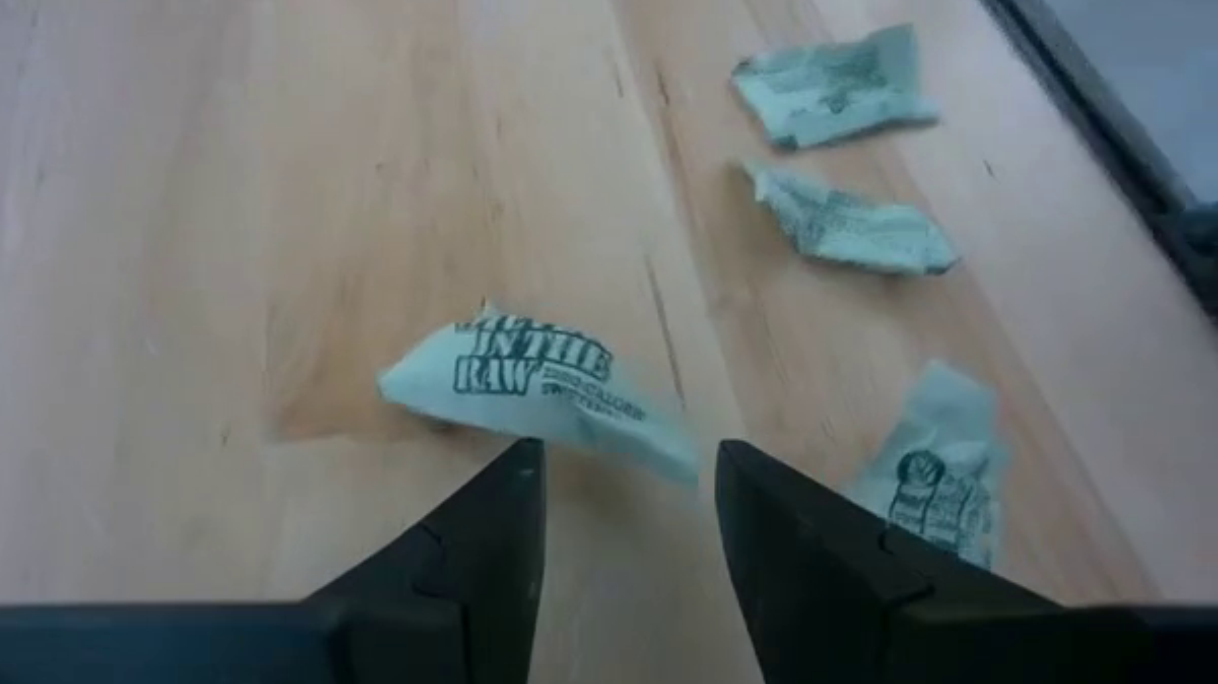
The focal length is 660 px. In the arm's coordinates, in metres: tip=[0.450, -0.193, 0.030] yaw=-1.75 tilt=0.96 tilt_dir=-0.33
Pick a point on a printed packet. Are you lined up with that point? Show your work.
Printed packet: at (536, 368)
Where the gripper would land if lowered straight down: (634, 468)
Error right in the picture ~ -0.018 m
Error up in the picture ~ 0.012 m
Picture right, in the arm's axes = (cos(yaw), sin(yaw)) = (cos(-1.75), sin(-1.75)) = (-0.178, -0.984)
Picture up, in the arm's axes = (-sin(yaw), cos(yaw)) = (0.984, -0.178)
Move = error right * picture right + error up * picture up = -0.018 * (-0.178, -0.984) + 0.012 * (0.984, -0.178) = (0.015, 0.016) m
Target = tip + move = (0.450, -0.193) + (0.015, 0.016) = (0.465, -0.177) m
Length of the move = sqrt(0.015**2 + 0.016**2) = 0.022 m
Lined up (within 0.02 m)? 0.022 >= 0.02, so no
